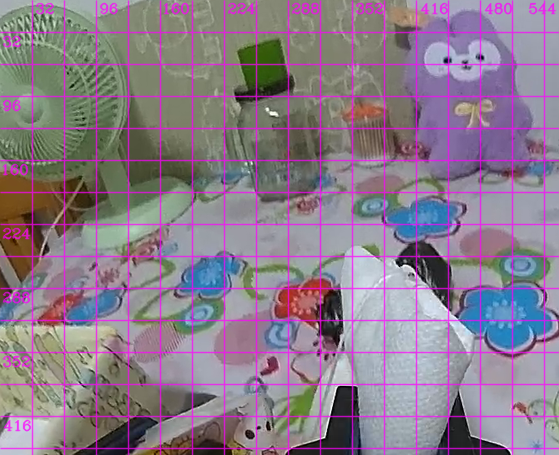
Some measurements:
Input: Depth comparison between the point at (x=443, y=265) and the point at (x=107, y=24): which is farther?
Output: point at (x=107, y=24)
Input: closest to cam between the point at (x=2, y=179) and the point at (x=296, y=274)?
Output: point at (x=296, y=274)
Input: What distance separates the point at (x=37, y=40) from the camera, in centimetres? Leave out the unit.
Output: 48.8
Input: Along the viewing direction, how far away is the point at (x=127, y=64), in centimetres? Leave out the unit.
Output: 71.7
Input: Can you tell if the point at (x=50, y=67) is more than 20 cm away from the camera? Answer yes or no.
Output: yes
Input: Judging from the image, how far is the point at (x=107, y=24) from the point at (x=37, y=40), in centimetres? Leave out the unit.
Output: 22.4
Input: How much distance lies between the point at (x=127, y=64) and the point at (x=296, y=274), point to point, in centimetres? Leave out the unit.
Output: 45.5
